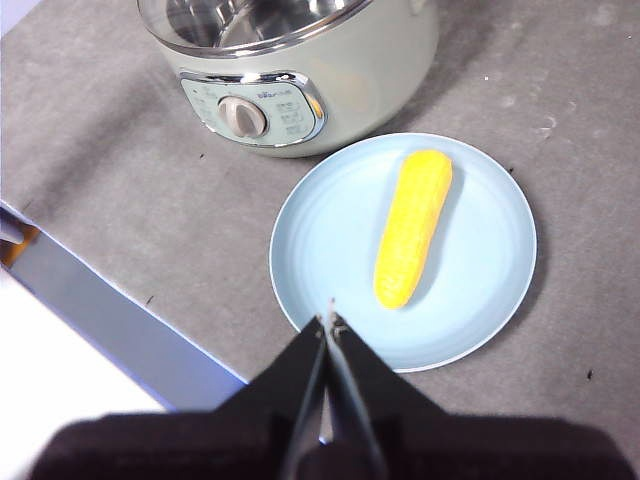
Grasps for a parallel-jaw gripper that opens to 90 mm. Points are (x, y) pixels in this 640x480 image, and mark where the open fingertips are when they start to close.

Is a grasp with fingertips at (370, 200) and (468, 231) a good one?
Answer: Yes

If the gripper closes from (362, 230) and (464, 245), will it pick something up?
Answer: Yes

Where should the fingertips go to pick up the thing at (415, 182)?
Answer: [[378, 226], [448, 242]]

